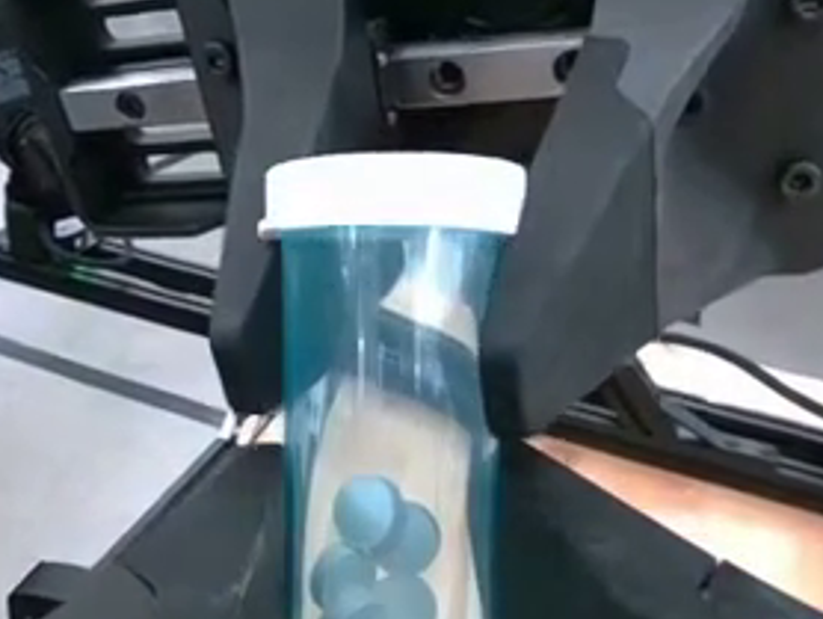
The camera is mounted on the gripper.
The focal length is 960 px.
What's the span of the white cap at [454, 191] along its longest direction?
Roughly 2.5 cm.
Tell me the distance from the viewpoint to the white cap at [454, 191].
Roughly 8.9 cm.
